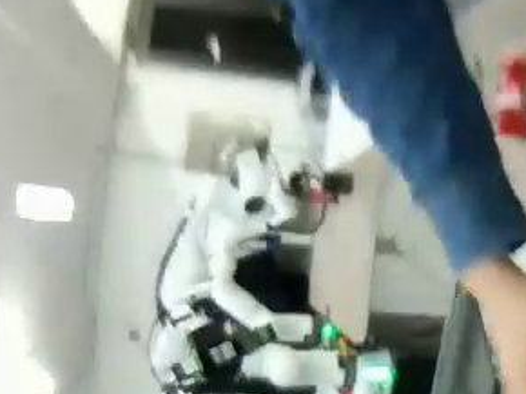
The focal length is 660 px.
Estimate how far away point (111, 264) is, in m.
5.419
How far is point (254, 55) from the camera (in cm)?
555.5
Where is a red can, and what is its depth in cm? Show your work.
Position in the image: (517, 80)
Opposite edges: (509, 136), (518, 56)
Size in pixels = sqrt((518 - 509)^2 + (136 - 56)^2) = 81 px
Physical size: about 11.7 cm
Distance from the camera = focal length * physical size / size in pixels = 660 * 11.7 / 81 = 95.3 cm
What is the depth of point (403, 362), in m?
1.952
